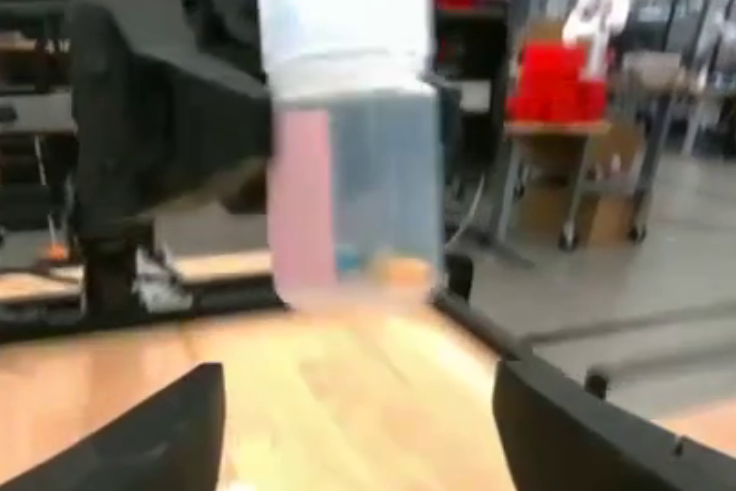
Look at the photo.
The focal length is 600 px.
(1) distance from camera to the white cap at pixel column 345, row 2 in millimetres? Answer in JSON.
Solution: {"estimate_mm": 100}
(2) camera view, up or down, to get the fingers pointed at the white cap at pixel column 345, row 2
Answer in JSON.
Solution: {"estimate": "up"}
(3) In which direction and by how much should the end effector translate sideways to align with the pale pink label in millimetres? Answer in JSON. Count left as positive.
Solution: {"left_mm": 11}
